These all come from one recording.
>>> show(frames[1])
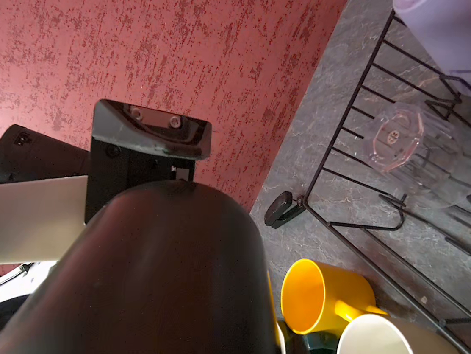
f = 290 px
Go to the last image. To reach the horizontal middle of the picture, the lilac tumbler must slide left.
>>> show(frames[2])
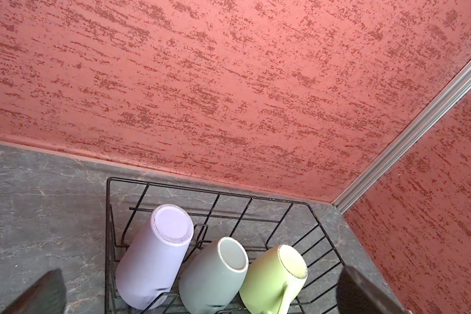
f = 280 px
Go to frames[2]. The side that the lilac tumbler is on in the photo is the left.
